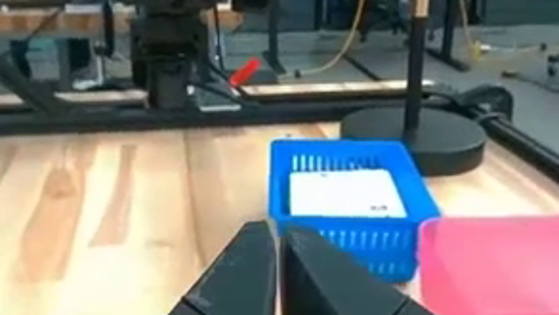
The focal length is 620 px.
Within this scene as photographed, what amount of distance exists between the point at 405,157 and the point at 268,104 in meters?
0.307

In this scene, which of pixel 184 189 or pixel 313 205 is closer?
pixel 313 205

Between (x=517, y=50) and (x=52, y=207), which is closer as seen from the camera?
(x=52, y=207)

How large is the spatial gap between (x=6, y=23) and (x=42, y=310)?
1.472 m

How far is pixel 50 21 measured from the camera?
5.572ft

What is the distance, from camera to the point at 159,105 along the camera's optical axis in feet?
2.459

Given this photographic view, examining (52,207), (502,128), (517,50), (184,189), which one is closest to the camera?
(52,207)

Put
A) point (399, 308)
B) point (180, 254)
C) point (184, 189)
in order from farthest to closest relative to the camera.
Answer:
point (184, 189)
point (180, 254)
point (399, 308)

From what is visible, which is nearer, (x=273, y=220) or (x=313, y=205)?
(x=273, y=220)

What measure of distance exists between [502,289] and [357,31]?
15.820 ft

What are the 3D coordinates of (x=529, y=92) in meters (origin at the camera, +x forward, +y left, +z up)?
(4.154, -1.604, 0.422)

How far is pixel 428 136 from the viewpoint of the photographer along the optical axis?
66.7 centimetres

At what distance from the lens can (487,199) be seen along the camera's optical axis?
0.582 meters

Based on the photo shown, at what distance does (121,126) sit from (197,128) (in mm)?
92

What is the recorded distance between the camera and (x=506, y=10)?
5224mm

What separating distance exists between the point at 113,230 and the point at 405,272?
9.23 inches

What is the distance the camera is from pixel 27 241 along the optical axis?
1.590 feet

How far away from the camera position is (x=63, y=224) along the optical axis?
0.515 m

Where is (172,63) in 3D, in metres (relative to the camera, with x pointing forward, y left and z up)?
(0.734, 0.128, 0.112)

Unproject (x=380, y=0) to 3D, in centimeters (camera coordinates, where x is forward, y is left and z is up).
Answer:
(512.5, -81.0, 127.3)

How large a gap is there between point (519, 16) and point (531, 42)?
0.850 ft

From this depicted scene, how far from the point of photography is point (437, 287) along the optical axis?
0.361 metres

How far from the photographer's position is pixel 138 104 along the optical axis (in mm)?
786
